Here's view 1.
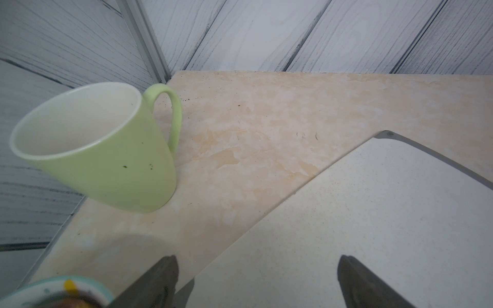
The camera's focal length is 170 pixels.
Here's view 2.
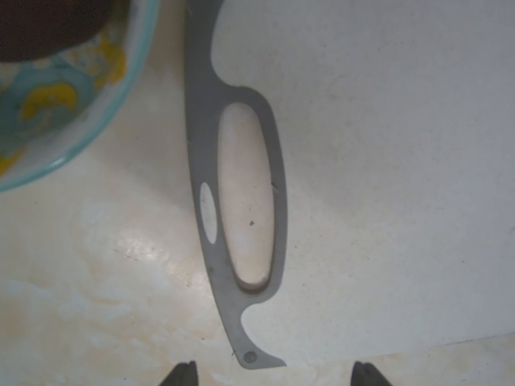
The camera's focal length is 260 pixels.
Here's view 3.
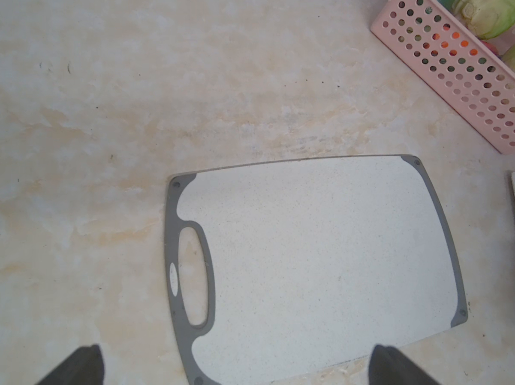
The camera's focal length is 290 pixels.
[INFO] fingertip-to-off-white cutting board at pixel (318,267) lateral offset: 10.2 centimeters right
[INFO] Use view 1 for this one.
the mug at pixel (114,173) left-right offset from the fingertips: 9.2 centimeters left
